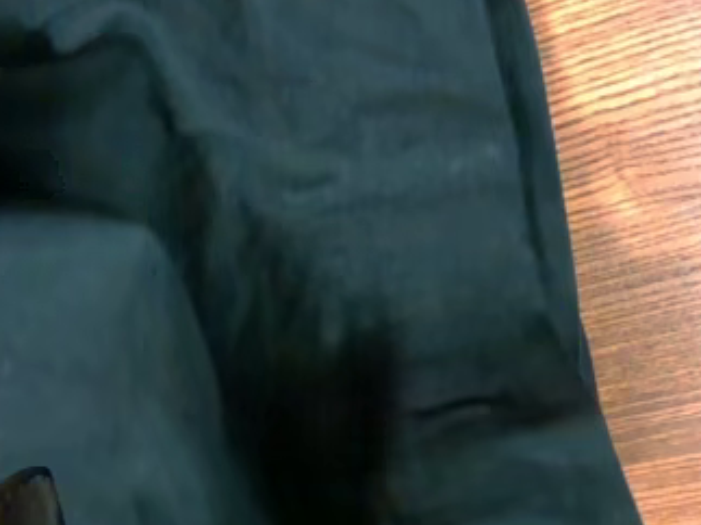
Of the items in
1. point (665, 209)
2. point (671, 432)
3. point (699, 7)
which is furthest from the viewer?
point (671, 432)

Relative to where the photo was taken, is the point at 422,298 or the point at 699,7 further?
the point at 422,298

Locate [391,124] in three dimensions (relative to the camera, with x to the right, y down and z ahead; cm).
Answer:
(1.1, -3.6, 18.5)

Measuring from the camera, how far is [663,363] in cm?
21.1

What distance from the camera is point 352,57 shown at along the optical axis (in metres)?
0.181

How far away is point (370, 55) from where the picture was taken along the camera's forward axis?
181 mm

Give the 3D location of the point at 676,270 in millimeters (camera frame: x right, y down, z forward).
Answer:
(95, 2, 198)

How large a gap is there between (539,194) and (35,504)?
13.9 centimetres

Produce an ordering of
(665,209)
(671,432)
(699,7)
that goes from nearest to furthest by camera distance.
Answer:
(699,7) → (665,209) → (671,432)

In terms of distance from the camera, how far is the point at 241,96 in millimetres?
186

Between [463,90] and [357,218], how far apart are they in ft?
0.146

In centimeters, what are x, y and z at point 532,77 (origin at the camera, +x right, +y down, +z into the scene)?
(4.7, -4.8, 17.6)

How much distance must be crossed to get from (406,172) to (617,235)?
0.210 feet

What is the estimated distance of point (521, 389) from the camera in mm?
206

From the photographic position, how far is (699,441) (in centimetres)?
22.1

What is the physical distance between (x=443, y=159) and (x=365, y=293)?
0.045 m

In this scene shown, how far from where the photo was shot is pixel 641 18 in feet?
0.563

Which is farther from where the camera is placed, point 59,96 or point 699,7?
point 59,96

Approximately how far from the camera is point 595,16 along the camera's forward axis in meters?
0.173

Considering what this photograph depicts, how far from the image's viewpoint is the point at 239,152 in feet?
0.626

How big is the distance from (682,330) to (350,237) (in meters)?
0.105

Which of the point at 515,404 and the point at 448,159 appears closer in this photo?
the point at 448,159

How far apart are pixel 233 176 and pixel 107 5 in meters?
0.052
